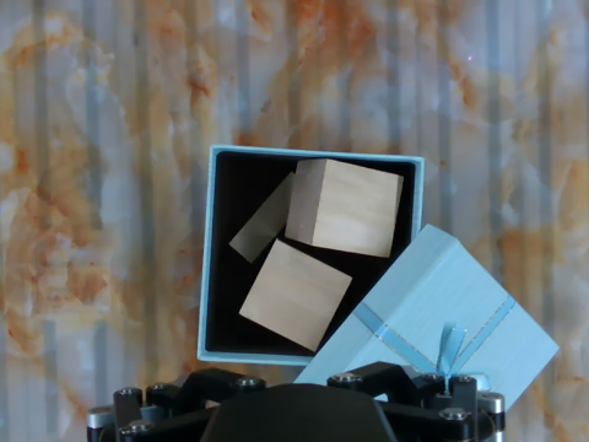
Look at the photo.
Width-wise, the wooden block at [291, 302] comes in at six centimetres.
